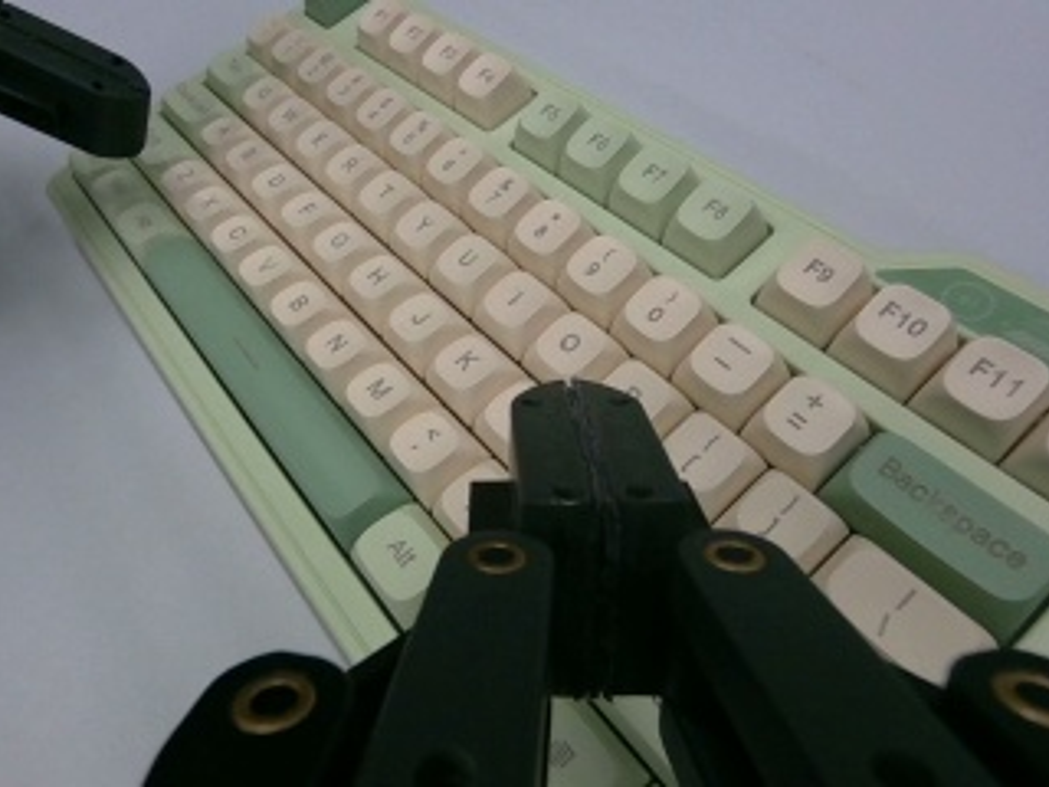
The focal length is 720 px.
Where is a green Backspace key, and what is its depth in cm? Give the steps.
Location: (949, 523)
Edge pixels: (916, 573), (980, 490)
Size in pixels = sqrt((980 - 916)**2 + (573 - 490)**2) = 105 px
Physical size ~ 1.8 cm
Distance from the camera = focal length * physical size / size in pixels = 720 * 1.8 / 105 = 12.3 cm
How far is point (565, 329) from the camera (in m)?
0.160
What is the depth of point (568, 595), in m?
0.074
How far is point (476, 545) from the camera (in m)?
0.069
